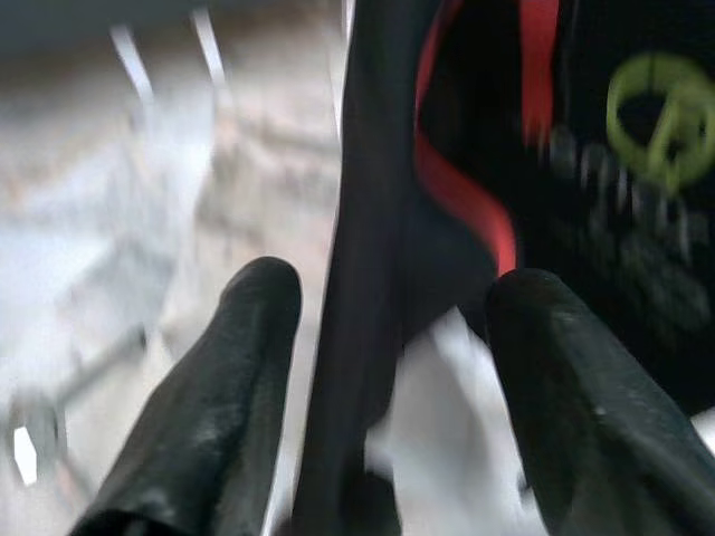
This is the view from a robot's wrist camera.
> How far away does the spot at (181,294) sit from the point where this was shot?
Around 839 millimeters.
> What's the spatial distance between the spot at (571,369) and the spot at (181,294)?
Around 853 millimeters.
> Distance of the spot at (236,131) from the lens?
Around 1060 millimeters.
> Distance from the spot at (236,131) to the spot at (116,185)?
Around 292 millimeters.
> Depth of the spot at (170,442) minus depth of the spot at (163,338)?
Around -729 millimeters.
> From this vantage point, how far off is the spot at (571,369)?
Around 65 millimeters.
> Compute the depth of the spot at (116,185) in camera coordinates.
Around 964 millimeters.
